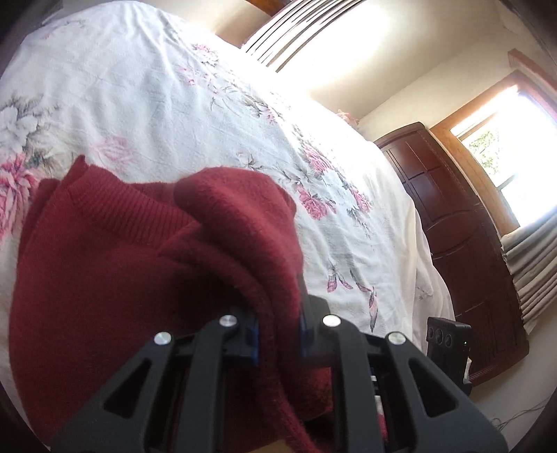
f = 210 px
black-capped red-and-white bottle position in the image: No black-capped red-and-white bottle visible.
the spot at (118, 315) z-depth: 4.7 inches.
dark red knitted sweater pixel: (104, 279)
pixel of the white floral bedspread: (174, 105)
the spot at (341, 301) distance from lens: 14.1 inches.
